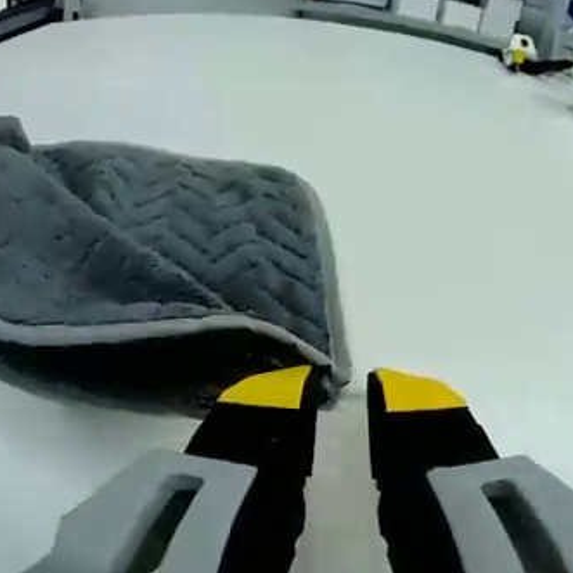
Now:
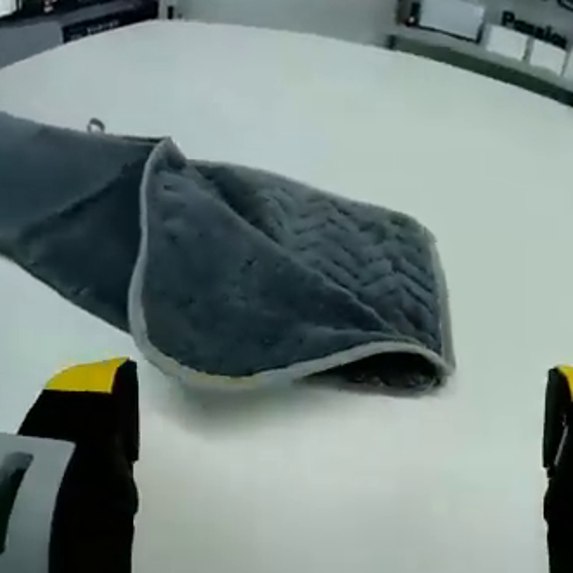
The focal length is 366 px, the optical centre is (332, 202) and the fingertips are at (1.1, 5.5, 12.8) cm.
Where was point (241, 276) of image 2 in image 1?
[46, 255]
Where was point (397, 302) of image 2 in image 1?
[258, 279]
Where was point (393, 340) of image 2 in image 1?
[228, 314]
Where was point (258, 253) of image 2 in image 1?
[75, 228]
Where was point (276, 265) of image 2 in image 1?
[93, 241]
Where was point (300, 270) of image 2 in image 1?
[125, 247]
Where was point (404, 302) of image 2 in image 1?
[269, 278]
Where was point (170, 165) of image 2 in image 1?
[13, 147]
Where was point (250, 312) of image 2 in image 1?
[48, 297]
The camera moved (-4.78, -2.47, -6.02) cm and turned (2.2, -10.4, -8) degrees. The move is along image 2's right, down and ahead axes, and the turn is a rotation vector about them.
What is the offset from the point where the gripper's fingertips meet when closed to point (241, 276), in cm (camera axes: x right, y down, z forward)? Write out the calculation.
In image 1: (46, 255)
Lens distortion: too large to triangulate
Estimated depth ≈ 19.1 cm
Right of the camera ≈ -4.9 cm
Down from the camera ≈ 4.0 cm
From the fingertips = (right, down, depth) - fingertips = (-4.9, 4.0, 19.1) - (1.1, 5.5, 12.8) = (-6.0, -1.5, 6.3) cm
Is that point where the fingertips would close? no
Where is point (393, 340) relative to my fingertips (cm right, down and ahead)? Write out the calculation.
In image 1: (228, 314)
Lens distortion: too large to triangulate
Estimated depth ≈ 16.9 cm
Right of the camera ≈ 3.0 cm
Down from the camera ≈ 6.7 cm
From the fingertips = (right, down, depth) - fingertips = (3.0, 6.7, 16.9) - (1.1, 5.5, 12.8) = (1.9, 1.2, 4.1) cm
Is that point where the fingertips would close? no
